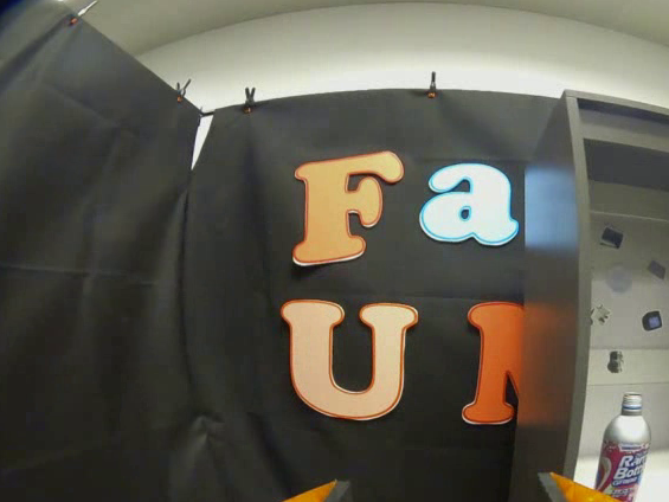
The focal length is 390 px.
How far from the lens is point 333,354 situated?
2.845ft

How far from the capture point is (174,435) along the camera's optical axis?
781 millimetres

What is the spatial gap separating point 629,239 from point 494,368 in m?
0.43

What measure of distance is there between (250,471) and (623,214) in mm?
1161

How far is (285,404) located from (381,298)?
39.1cm

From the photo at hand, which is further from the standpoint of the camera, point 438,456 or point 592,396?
point 438,456

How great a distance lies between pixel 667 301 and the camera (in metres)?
0.52

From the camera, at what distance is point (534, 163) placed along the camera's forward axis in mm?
572

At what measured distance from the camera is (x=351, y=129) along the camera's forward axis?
1032 mm

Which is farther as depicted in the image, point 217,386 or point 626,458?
point 217,386

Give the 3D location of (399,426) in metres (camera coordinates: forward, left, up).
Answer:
(0.769, -0.132, -0.454)

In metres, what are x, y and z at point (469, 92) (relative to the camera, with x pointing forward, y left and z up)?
(0.966, -0.348, 0.536)

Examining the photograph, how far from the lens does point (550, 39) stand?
1.11 meters

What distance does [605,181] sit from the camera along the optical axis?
603 millimetres

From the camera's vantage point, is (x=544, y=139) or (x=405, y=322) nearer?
(x=544, y=139)

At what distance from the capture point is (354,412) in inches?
32.04

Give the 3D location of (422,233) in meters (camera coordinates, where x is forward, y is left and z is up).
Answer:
(0.876, -0.204, 0.048)

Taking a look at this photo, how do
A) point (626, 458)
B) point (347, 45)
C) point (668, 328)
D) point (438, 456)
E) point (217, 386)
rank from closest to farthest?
point (626, 458), point (668, 328), point (438, 456), point (217, 386), point (347, 45)

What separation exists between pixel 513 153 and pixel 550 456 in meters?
0.81

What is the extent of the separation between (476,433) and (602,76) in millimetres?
1470

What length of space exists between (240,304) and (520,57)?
4.370 ft

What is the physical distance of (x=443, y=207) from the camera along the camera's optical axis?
2.879 feet

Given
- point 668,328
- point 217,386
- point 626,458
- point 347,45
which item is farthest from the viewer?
point 347,45
